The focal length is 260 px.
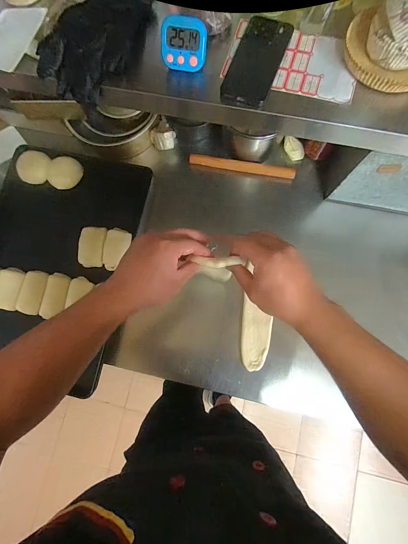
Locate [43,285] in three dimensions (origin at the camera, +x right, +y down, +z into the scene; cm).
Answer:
(-40.1, 3.3, 65.3)

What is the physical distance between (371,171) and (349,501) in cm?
153.0

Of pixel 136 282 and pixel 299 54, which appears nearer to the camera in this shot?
pixel 136 282

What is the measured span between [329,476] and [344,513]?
5.55 inches

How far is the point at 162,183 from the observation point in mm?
770

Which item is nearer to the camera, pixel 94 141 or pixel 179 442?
pixel 179 442

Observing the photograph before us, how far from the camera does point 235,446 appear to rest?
1.340ft

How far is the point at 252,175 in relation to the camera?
74.7 cm

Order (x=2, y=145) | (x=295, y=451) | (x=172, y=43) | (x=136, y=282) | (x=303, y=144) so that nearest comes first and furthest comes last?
1. (x=136, y=282)
2. (x=172, y=43)
3. (x=303, y=144)
4. (x=2, y=145)
5. (x=295, y=451)

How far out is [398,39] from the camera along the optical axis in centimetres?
36.0

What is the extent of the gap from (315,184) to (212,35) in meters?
0.457

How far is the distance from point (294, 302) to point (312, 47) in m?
0.415

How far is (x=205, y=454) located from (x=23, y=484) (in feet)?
4.613

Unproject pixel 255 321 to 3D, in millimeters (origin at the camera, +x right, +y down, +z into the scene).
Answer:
(127, 122, 649)

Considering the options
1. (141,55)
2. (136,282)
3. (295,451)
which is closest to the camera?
(136,282)

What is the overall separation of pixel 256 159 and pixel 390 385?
63.2 centimetres

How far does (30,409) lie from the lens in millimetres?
310

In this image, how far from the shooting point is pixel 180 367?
646mm

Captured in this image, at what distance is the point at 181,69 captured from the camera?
415 millimetres

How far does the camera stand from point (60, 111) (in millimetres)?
676

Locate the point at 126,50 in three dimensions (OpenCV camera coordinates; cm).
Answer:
(-12.6, -35.9, 42.3)

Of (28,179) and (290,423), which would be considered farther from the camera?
(290,423)

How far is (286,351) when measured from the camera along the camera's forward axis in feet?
2.109
